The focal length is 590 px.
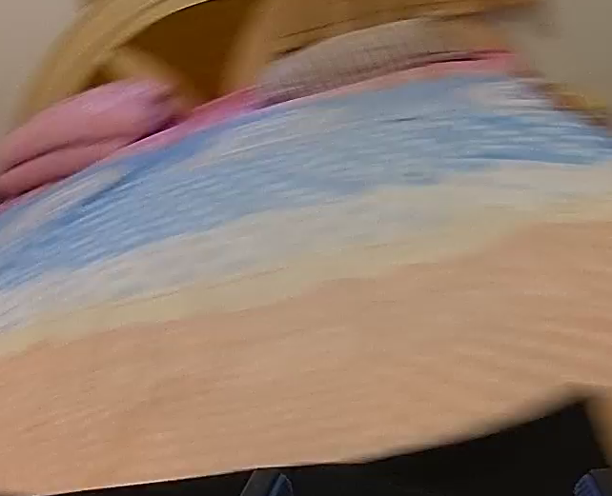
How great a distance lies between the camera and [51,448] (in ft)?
1.348

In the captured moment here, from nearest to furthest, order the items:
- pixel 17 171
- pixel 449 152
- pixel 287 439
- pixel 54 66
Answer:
pixel 287 439 < pixel 449 152 < pixel 17 171 < pixel 54 66

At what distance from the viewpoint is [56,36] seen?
2.007 m

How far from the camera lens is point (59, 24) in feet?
6.535

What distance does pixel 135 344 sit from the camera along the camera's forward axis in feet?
1.770

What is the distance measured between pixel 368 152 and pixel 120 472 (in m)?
0.657

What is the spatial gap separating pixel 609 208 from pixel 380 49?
1.307 metres

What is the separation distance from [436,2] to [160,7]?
3.057 feet

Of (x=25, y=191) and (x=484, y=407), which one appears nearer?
(x=484, y=407)

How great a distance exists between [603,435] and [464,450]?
63mm

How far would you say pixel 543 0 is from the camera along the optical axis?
1.785 m

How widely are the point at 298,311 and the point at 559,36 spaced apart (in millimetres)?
1784

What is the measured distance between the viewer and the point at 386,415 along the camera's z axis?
29.7 centimetres

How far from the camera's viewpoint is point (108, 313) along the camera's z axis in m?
0.637

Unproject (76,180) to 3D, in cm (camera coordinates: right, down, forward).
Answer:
(-62.8, -19.5, 150.8)

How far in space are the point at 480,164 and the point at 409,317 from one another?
1.122ft

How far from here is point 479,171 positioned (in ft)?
2.136

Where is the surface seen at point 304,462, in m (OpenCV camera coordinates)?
(-0.003, 0.109, 0.287)

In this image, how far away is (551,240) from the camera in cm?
43.1

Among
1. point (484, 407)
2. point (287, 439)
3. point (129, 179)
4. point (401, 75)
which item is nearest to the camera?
point (484, 407)

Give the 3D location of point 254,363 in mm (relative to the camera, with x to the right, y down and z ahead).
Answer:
(-40, 84, 431)

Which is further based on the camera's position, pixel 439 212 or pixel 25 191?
pixel 25 191

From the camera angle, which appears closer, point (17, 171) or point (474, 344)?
point (474, 344)
